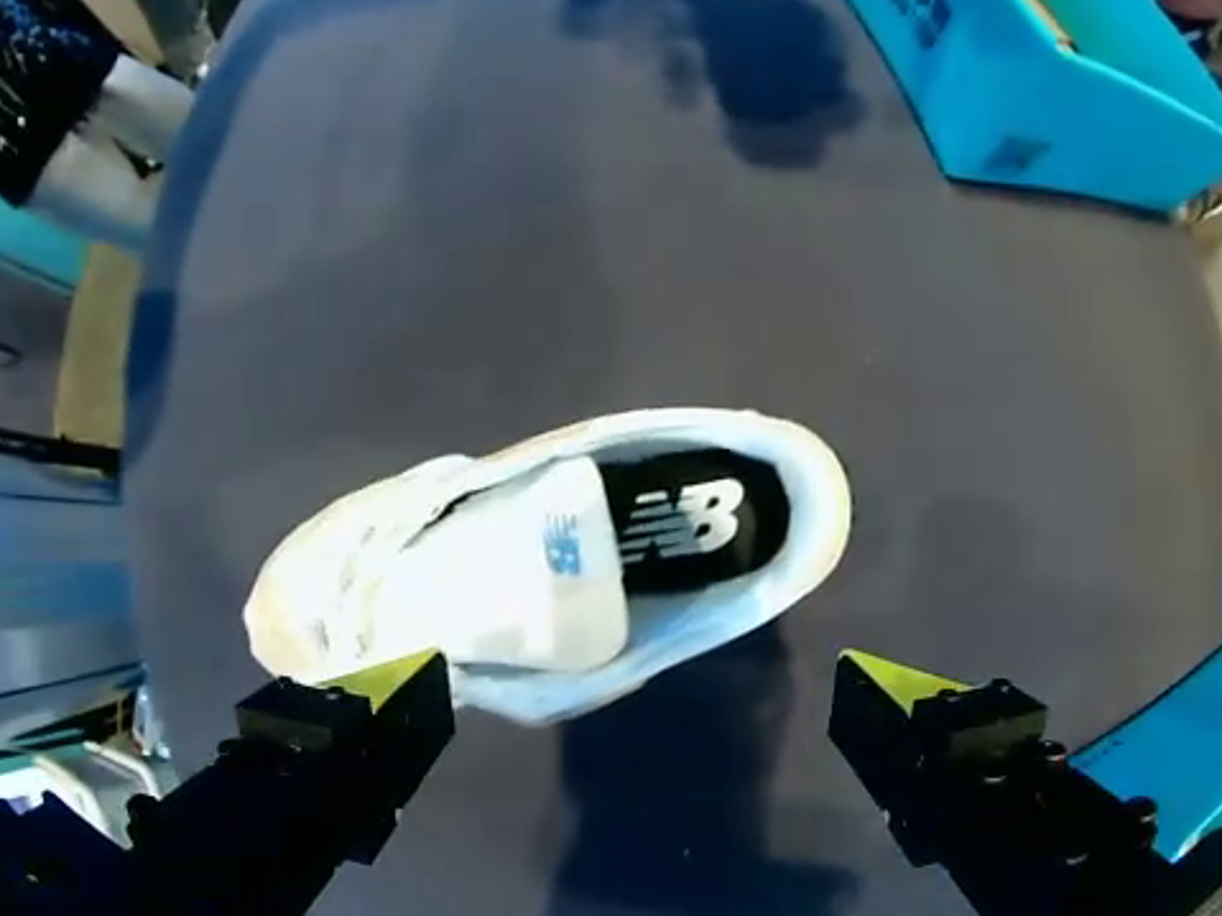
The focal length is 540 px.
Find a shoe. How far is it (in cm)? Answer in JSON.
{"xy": [575, 562], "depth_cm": 17.0}
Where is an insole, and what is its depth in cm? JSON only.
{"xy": [700, 514], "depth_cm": 22.4}
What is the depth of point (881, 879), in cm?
24.1
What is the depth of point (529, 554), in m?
0.171
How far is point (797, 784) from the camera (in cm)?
25.0
